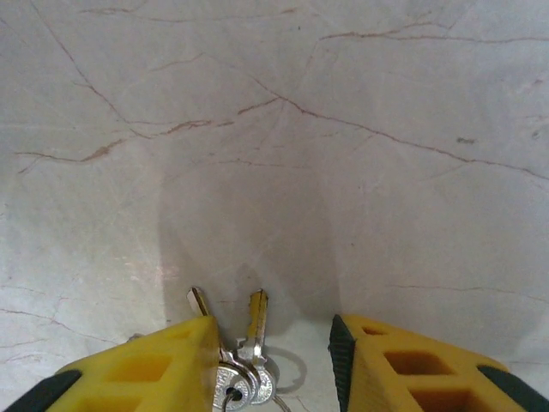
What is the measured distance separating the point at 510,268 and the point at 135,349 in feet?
0.298

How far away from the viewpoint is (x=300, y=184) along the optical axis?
0.081 metres

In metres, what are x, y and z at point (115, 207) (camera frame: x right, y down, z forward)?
(-0.041, 0.000, 0.088)

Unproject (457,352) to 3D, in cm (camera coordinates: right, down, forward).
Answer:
(3.8, 3.0, 6.8)

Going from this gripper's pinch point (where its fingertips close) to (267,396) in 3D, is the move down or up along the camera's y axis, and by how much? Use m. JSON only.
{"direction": "down", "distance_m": 0.021}

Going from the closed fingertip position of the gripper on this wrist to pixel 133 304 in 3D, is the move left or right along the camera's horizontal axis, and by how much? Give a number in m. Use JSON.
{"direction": "left", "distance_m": 0.041}

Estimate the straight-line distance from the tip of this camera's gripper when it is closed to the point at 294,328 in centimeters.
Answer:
0.6

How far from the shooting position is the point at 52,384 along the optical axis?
6.0 centimetres

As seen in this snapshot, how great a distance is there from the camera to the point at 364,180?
0.261 feet

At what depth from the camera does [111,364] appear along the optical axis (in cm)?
6.7

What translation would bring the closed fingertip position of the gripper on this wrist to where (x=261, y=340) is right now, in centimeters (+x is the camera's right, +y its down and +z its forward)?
(-0.4, 0.2, 0.1)

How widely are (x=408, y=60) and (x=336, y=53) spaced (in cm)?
1.5

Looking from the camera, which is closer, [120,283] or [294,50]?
[294,50]

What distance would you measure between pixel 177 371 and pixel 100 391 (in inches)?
0.52

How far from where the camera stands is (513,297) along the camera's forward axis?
0.086 m

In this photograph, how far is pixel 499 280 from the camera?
8.4 cm

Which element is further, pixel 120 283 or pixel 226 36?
pixel 120 283

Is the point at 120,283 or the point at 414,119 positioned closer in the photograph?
the point at 414,119

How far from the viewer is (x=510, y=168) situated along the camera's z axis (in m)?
0.076

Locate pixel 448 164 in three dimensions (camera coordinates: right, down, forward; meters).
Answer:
(0.041, -0.010, 0.077)

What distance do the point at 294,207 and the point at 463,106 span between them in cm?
4.4

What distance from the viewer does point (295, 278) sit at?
3.52 inches

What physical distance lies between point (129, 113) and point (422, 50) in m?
0.067

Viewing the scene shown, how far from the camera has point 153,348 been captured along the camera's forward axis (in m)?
0.072
